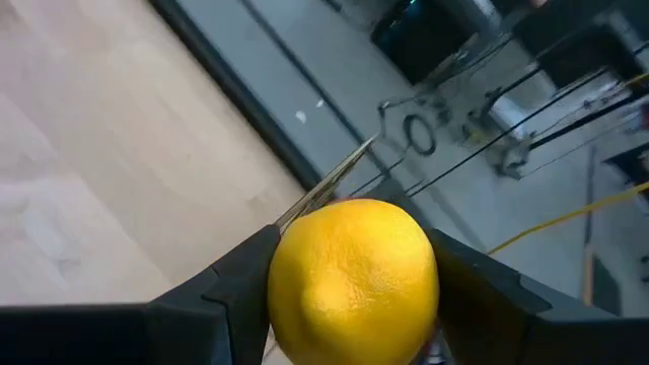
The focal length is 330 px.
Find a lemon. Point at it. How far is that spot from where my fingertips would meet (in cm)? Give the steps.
Where the fingertips would meet: at (359, 240), depth ≈ 10.9 cm
Lemon: at (355, 287), depth ≈ 7.5 cm
Ahead = object depth - fingertip depth = 7.5 - 10.9 = -3.4 cm
Right of the fingertips ≈ -0.4 cm
Down from the fingertips ≈ 0.5 cm
Distance = √(ahead² + right² + down²) = √((-3.4)² + (-0.4)² + 0.5²) = 3.5 cm
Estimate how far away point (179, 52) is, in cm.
34.4
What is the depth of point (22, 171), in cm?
23.2
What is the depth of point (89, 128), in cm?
26.7
